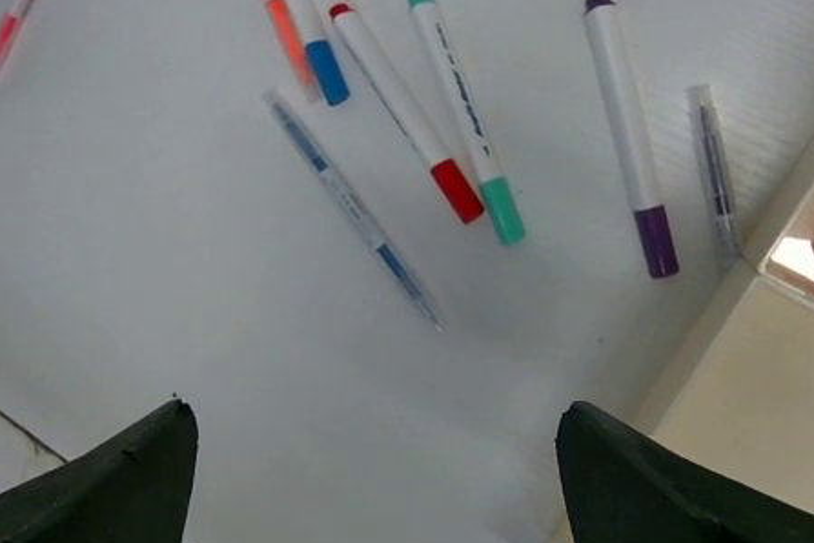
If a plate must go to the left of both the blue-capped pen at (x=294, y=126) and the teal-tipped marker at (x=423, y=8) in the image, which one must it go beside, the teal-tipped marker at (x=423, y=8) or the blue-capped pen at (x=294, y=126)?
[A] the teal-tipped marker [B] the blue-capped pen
[B]
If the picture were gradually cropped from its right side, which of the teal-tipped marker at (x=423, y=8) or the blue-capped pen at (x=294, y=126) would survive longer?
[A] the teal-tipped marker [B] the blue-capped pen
[B]
